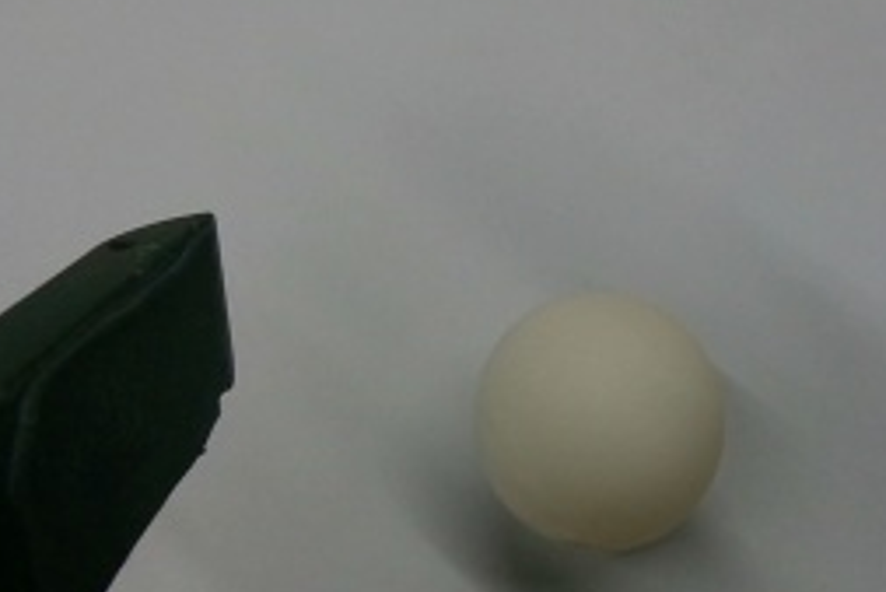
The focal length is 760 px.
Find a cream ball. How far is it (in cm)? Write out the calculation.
Pixel: (600, 418)
Opposite edges: (602, 296), (602, 551)
Size in the image = 551 - 296 = 255 px
Actual size ≈ 3.9 cm
Distance from the camera = focal length × actual size / size in the image = 760 × 3.9 / 255 = 11.6 cm
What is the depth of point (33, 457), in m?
0.056
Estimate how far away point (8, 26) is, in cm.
19.2
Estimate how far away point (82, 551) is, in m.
0.062
